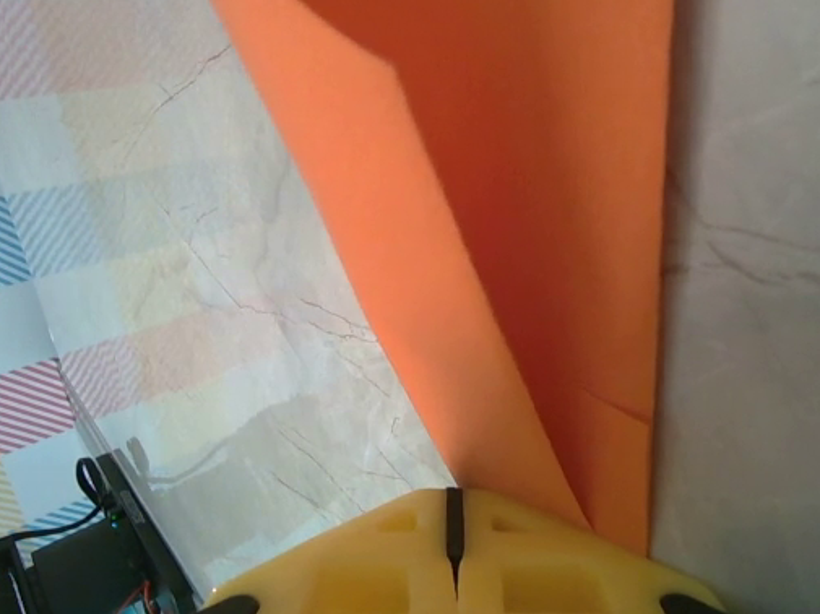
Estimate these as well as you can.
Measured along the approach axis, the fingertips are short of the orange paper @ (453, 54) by 0.5 centimeters.
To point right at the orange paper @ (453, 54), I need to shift 0.1 centimeters left and 6.4 centimeters up.
